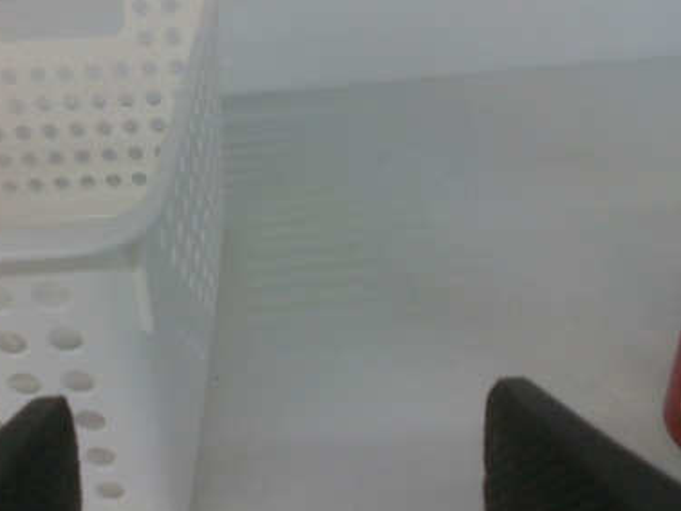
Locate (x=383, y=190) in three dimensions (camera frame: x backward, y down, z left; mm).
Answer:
(-500, -40, -26)

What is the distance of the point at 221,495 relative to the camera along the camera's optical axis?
11.89 inches

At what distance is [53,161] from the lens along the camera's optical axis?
0.454 metres

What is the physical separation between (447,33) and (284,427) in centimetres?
40.4

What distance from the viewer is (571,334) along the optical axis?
377 mm

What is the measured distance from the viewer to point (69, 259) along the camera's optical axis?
0.195 metres

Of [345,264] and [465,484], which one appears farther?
[345,264]

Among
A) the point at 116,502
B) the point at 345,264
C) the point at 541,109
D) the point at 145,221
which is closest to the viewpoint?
the point at 145,221

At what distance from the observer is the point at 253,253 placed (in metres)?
0.444

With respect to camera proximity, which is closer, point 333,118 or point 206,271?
point 206,271

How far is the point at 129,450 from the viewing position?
0.795 feet

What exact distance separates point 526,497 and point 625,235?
362mm

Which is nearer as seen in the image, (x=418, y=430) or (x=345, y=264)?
(x=418, y=430)

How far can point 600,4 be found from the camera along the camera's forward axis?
0.641m

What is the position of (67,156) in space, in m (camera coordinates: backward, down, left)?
(-0.453, -0.057, 0.155)

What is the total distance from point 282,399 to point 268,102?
13.39 inches

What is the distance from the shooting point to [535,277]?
416 mm

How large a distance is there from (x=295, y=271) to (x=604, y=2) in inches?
14.42

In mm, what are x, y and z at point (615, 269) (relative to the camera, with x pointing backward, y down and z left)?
(-419, 7, -134)

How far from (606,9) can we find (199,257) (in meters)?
0.452

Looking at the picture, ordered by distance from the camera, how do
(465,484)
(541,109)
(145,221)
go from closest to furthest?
(145,221) < (465,484) < (541,109)

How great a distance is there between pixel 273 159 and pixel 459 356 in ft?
0.756

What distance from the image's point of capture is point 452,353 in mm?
369
